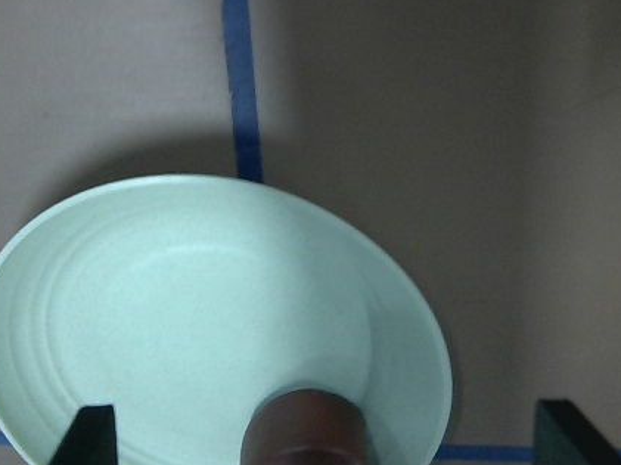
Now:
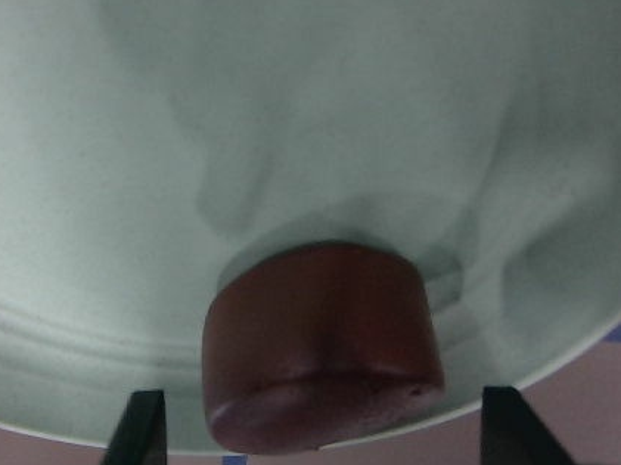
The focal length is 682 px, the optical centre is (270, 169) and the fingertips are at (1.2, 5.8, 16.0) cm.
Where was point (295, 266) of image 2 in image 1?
[289, 397]
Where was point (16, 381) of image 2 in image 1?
out of view
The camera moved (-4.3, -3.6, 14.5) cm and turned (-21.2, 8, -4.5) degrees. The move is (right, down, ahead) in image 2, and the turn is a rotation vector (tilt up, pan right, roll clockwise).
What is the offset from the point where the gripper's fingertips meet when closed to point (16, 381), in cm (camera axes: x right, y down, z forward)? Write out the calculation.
Same point in image 1: out of view, so can't triangulate
Estimated depth ≈ 19.5 cm
Right of the camera = (x - centre x) * depth / focal length = (16 - 270) * 19.5 / 682 = -7.3 cm
Down from the camera = (y - centre y) * depth / focal length = (381 - 169) * 19.5 / 682 = 6.1 cm
From the fingertips = (right, down, depth) - fingertips = (-7.3, 6.1, 19.5) - (1.2, 5.8, 16.0) = (-8.5, 0.3, 3.5) cm
Would closing now pinch that exact spot? no
